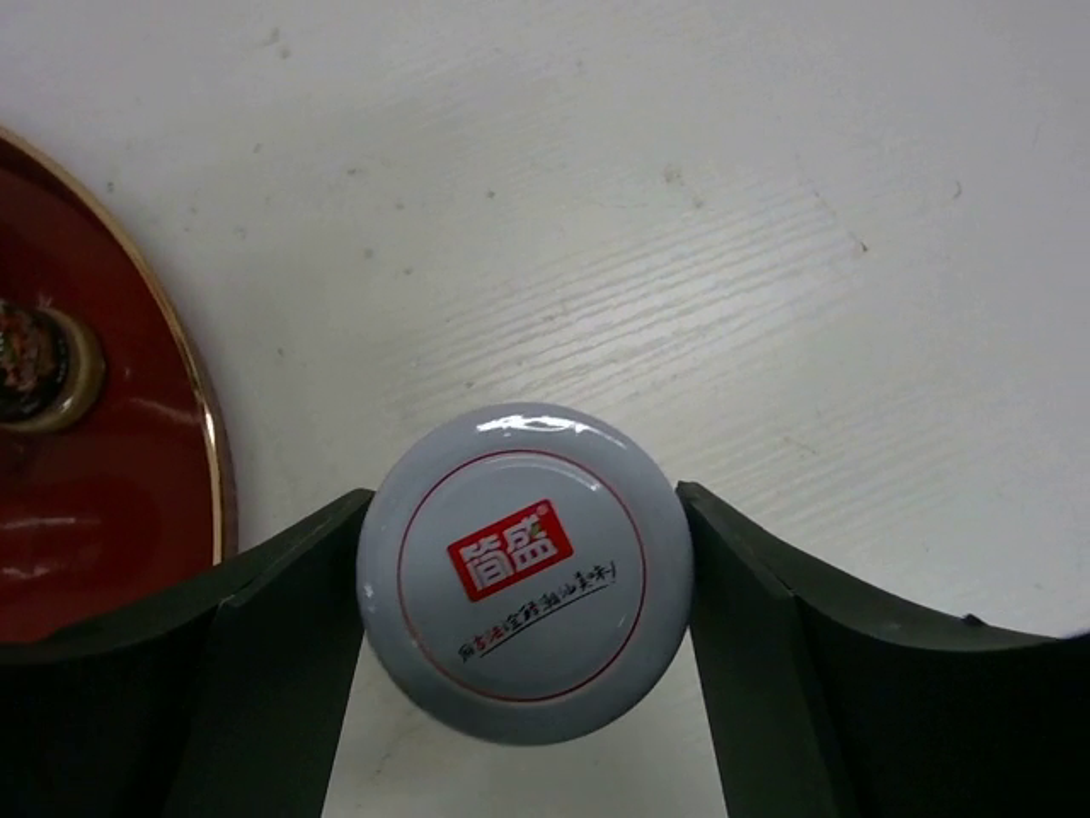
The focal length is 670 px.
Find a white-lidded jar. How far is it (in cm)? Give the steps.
Location: (525, 575)
Opposite edges: (525, 404), (525, 743)
Size in the image = 743 - 404 = 339 px
Actual size: about 5.6 cm
Depth = focal length * actual size / size in the image = 670 * 5.6 / 339 = 11.1 cm
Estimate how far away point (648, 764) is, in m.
0.20
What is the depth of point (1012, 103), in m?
0.22
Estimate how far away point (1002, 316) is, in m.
0.22
